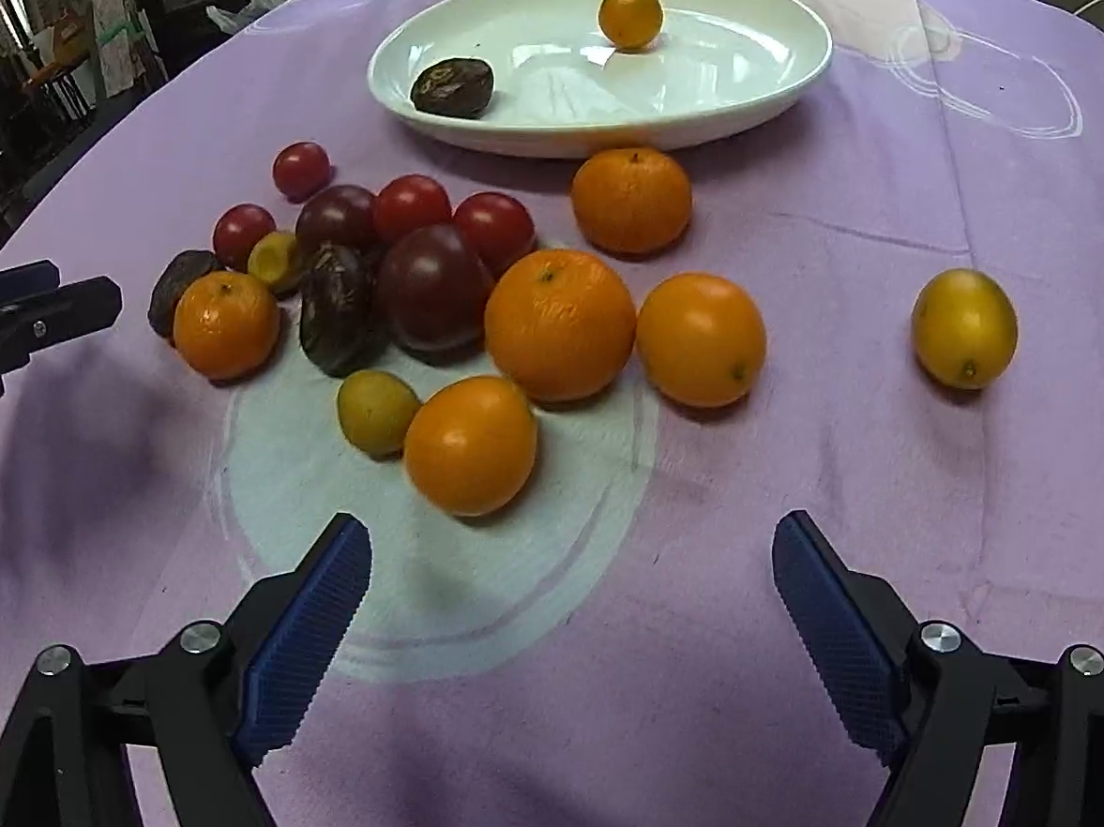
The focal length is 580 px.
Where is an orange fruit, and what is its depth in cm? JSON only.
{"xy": [562, 315], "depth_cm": 15.7}
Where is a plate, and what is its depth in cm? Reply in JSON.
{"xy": [739, 49], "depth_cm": 29.5}
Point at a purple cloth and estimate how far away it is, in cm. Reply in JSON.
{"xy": [656, 773], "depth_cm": 11.2}
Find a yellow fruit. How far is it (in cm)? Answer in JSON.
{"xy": [963, 315], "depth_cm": 14.6}
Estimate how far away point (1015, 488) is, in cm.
13.9
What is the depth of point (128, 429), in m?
0.19
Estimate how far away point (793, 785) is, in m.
0.10
